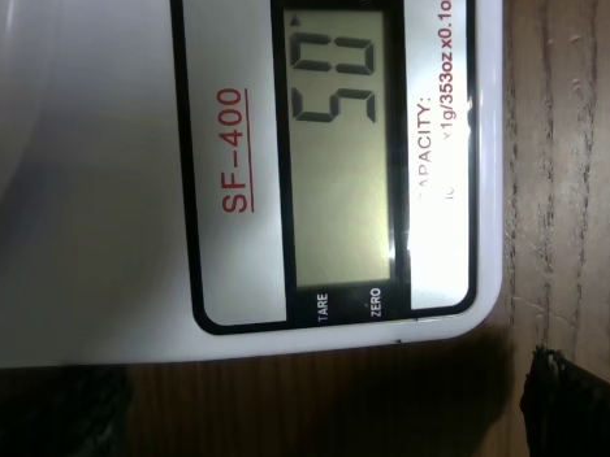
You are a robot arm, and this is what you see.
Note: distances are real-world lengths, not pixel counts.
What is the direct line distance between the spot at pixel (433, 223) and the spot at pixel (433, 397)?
47mm
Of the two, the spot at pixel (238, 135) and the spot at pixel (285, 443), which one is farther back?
The spot at pixel (285, 443)
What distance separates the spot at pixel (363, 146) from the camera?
81mm
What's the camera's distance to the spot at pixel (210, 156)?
80mm
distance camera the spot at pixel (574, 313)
98mm
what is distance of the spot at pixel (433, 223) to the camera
83mm
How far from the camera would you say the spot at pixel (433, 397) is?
102mm
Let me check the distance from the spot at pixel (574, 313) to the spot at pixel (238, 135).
88mm
